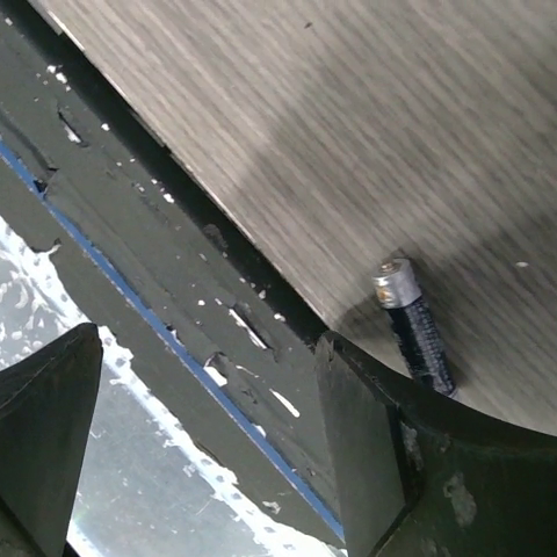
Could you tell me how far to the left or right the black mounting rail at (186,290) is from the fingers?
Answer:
Left: 0.8cm.
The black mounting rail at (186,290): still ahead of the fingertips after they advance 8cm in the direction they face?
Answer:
No.
